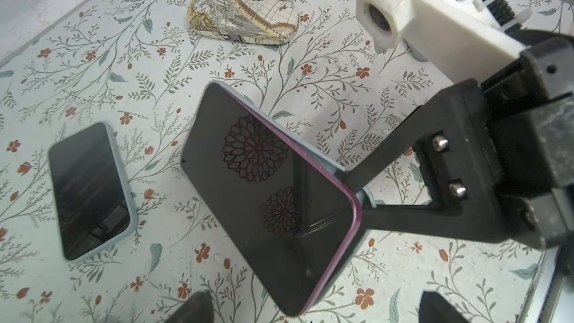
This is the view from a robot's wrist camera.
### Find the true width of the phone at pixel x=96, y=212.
7.8 centimetres

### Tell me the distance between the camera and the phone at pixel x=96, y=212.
27.6 centimetres

